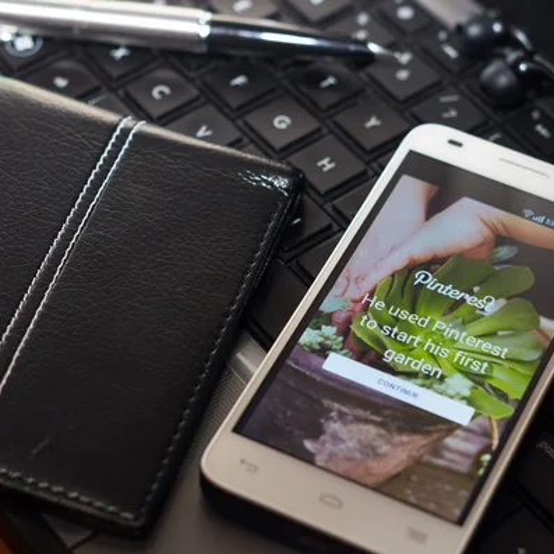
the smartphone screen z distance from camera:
285 millimetres
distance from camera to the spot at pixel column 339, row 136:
324 millimetres
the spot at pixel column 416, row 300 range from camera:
289 millimetres
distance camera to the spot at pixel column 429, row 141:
312 millimetres
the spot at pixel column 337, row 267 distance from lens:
293 millimetres
